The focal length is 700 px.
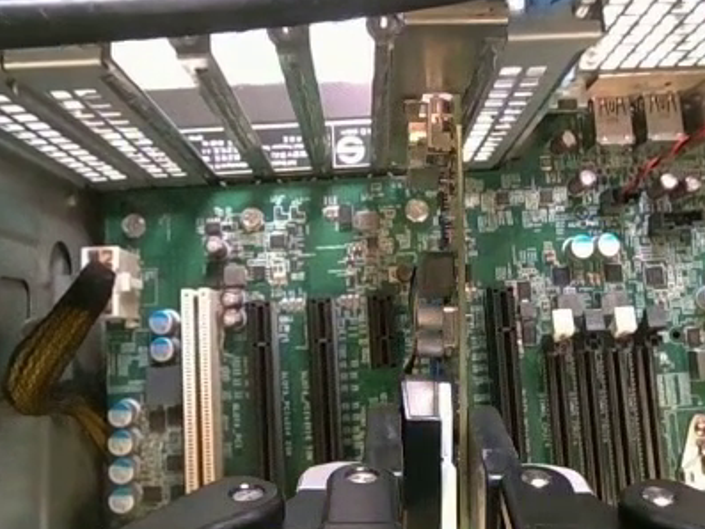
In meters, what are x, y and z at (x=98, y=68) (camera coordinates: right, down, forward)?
(-0.052, -0.041, 0.145)

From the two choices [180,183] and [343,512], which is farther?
[180,183]

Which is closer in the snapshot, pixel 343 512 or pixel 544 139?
pixel 343 512

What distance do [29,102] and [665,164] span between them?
205 mm

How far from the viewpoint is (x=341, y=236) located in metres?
0.248

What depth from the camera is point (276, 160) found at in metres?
0.227

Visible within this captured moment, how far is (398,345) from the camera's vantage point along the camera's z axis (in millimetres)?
240

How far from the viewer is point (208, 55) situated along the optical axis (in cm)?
14.5

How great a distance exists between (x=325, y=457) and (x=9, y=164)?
0.132 m

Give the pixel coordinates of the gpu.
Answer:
(432, 318)

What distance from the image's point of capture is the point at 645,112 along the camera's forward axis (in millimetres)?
234

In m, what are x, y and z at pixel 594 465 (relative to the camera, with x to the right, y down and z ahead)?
(0.081, 0.068, 0.233)

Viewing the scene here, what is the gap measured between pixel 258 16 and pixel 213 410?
15.3 centimetres

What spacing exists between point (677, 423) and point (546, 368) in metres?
0.049

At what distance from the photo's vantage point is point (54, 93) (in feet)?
0.515

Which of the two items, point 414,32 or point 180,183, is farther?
point 180,183

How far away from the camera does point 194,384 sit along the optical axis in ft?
0.763

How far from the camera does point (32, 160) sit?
0.670 feet
